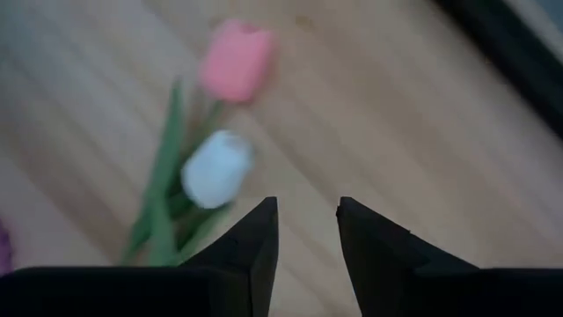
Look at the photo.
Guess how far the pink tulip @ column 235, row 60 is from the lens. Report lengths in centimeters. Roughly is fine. 17
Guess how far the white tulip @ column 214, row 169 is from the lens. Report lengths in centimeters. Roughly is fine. 17
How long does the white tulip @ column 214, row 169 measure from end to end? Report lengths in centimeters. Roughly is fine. 5
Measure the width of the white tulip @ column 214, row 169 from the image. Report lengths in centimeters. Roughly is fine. 4
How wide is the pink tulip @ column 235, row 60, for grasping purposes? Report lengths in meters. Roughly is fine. 0.04
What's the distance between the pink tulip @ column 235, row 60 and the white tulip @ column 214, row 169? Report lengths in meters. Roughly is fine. 0.06
